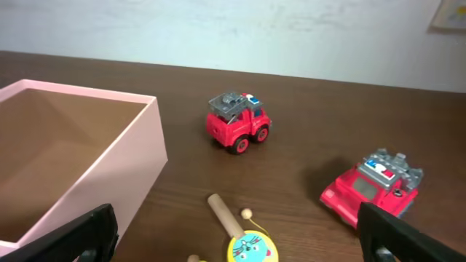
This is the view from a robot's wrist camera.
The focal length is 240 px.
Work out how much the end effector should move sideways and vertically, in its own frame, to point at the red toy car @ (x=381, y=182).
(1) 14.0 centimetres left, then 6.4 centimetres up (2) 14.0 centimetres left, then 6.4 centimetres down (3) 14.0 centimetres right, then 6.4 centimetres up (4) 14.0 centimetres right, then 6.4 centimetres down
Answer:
(4) 14.0 centimetres right, then 6.4 centimetres down
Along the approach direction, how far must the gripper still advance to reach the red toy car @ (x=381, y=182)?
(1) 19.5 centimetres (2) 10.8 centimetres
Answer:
(2) 10.8 centimetres
